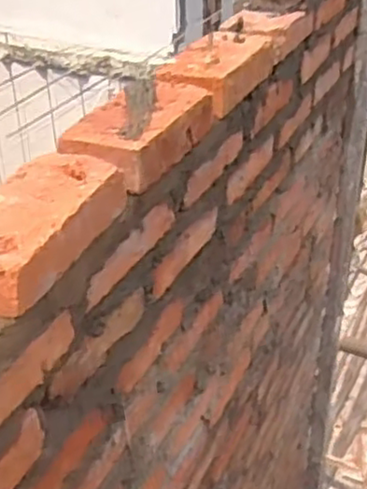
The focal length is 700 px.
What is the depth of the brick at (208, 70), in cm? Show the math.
Opposite edges: (156, 76), (271, 41)
Physical size ≈ 12.9 cm
Apparent size = √((271 − 156)² + (76 − 41)²) = 120 px
Depth = focal length × physical size ÷ apparent size = 700 × 12.9 ÷ 120 = 75.2 cm
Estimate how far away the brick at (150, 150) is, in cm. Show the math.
Opposite edges: (58, 151), (210, 94)
Physical size ≈ 14.9 cm
Apparent size = √((210 − 58)² + (151 − 94)²) = 162 px
Depth = focal length × physical size ÷ apparent size = 700 × 14.9 ÷ 162 = 64.4 cm
